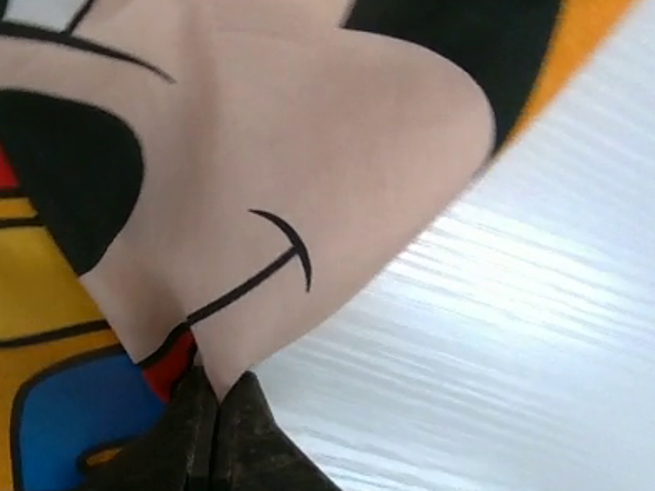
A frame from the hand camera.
distance from camera to the spot at pixel x=2, y=119 (centimeters) = 12.0
the spot at pixel x=57, y=309 depth from viewpoint (centimeters) = 12.9
sensor-to-spot at pixel x=69, y=232 distance (centimeters) = 12.7
camera proximity the spot at pixel x=535, y=119 vs the spot at pixel x=106, y=107 = spot at pixel x=106, y=107
